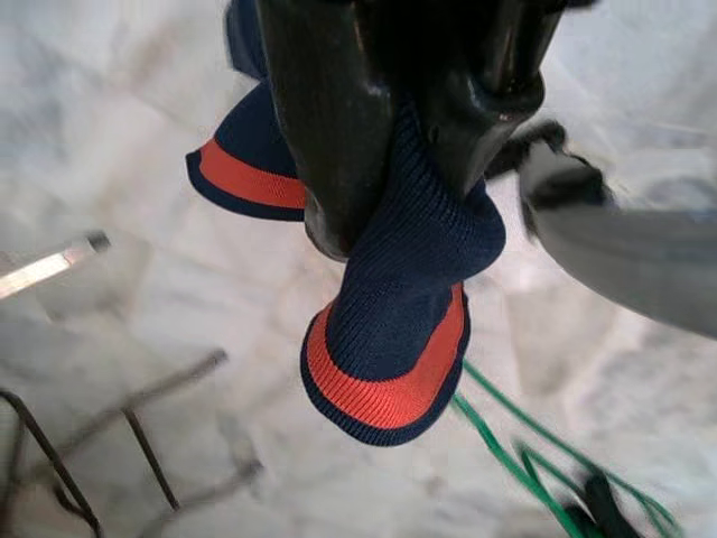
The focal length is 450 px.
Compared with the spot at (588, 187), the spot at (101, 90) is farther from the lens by 15.1 in.
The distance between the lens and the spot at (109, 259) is 37.1 in.
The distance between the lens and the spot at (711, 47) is 28.6 in.
